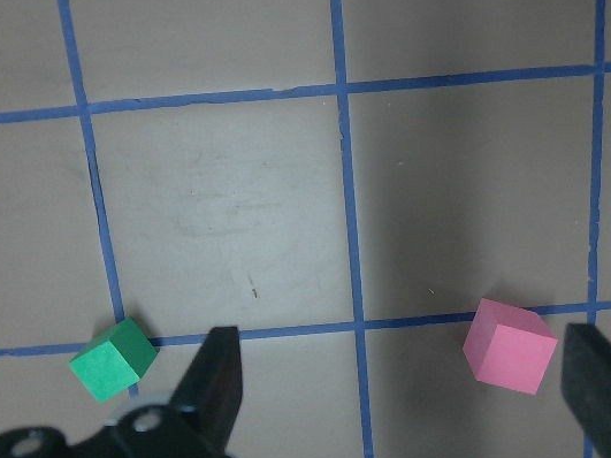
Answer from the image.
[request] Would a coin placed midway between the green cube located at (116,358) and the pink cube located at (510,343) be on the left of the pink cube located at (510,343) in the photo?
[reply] Yes.
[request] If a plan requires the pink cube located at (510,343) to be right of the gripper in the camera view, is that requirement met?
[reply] Yes.
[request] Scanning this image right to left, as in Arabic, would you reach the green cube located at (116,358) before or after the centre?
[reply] After.
